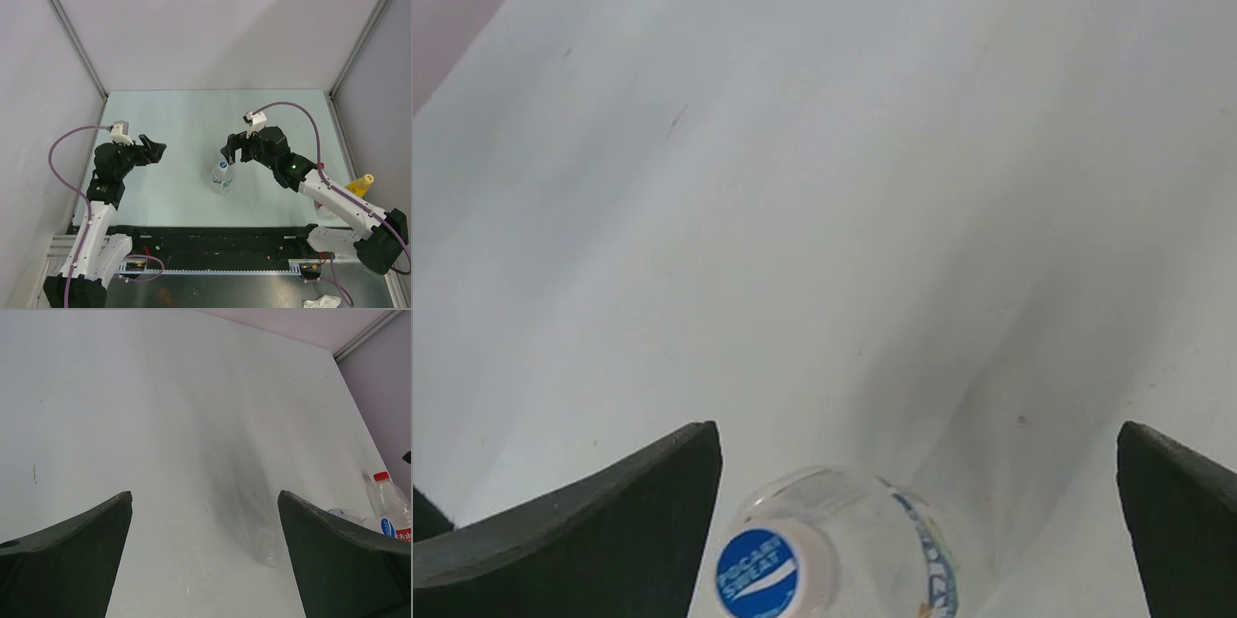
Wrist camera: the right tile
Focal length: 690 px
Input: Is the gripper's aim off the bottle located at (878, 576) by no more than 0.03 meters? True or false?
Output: False
